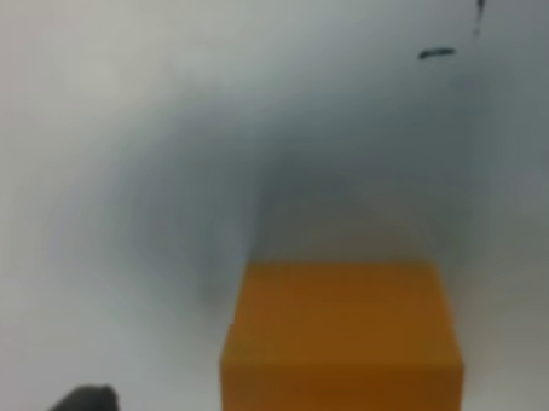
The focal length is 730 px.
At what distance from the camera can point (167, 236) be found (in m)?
0.15

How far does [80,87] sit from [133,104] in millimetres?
10

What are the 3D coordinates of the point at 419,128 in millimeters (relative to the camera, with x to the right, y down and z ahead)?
(28, -15, 142)

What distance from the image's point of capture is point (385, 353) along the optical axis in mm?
119

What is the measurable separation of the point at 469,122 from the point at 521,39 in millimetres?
18

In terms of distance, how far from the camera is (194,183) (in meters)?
0.15

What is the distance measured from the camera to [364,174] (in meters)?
0.15

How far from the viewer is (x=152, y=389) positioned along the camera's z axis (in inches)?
6.45

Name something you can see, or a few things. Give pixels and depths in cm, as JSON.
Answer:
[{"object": "orange block", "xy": [342, 349], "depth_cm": 12.1}]

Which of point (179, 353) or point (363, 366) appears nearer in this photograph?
point (363, 366)

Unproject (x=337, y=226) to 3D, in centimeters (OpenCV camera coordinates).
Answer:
(1.3, 0.4, 15.0)

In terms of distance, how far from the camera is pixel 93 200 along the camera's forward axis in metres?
0.15

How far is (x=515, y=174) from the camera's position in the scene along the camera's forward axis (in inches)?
5.66

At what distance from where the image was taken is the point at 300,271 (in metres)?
0.15

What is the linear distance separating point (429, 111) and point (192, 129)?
0.153 ft

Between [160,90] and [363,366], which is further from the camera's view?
[160,90]
